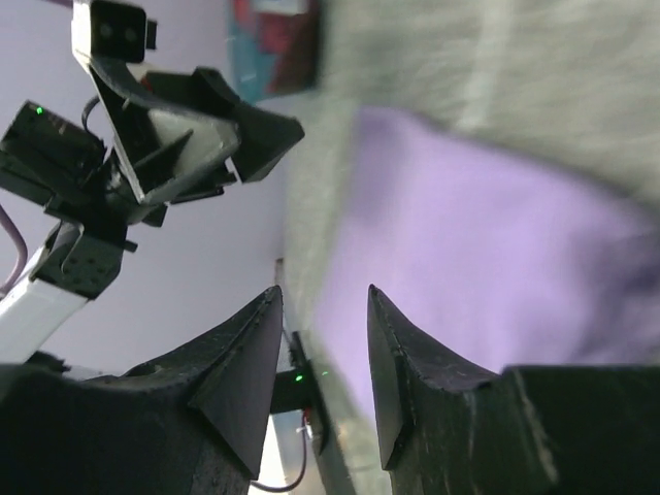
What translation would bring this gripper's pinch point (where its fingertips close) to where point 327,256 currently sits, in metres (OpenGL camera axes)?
(-0.008, 0.005, -0.351)

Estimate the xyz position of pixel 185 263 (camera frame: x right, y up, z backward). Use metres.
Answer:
(-0.302, -0.035, -0.797)

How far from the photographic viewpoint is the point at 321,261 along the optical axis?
53.1 cm

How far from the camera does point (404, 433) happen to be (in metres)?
0.06

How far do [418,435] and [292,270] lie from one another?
68.5cm

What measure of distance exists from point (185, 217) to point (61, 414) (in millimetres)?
757

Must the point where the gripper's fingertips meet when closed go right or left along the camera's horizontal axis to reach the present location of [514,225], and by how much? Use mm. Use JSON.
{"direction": "right", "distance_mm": 82}

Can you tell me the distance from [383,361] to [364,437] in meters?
0.37

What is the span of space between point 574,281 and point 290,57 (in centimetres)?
39.9

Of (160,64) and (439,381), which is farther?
(160,64)

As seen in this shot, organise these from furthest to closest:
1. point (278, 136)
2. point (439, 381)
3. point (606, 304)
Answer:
point (278, 136) > point (606, 304) > point (439, 381)

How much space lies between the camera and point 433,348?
0.09 metres

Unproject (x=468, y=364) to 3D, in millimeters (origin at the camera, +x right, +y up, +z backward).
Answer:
(26, -23, -79)

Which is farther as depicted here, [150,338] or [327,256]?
[150,338]

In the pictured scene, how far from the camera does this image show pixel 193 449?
0.204 ft

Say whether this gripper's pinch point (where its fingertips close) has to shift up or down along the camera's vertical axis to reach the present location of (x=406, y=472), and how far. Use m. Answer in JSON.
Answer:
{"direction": "down", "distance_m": 0.023}

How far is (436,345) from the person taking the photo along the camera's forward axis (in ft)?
0.30

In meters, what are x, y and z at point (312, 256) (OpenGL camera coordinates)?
(-0.036, -0.015, -0.574)

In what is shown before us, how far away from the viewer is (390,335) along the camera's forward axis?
0.315 ft

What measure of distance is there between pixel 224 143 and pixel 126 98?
0.299 ft

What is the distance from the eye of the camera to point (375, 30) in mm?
319

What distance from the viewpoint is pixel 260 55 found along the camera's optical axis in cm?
42.9

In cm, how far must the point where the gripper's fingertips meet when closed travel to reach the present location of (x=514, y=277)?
8.7

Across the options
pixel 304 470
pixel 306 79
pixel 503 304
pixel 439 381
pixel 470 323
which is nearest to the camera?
pixel 439 381

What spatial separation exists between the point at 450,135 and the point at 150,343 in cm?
83.7

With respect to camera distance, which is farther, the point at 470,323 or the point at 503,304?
the point at 470,323

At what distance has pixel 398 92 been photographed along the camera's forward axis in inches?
11.42
